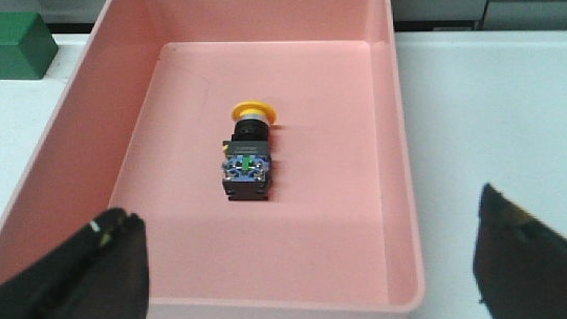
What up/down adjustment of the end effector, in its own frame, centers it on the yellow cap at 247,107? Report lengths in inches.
down: 3.5 inches
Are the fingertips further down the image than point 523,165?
yes
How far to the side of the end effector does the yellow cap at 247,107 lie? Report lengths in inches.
left: 1.8 inches
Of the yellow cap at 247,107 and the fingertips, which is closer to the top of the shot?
the yellow cap at 247,107
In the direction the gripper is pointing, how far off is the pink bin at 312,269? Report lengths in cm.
roughly 20.9 centimeters
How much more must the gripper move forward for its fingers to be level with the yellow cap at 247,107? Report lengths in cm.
roughly 30.8 centimeters
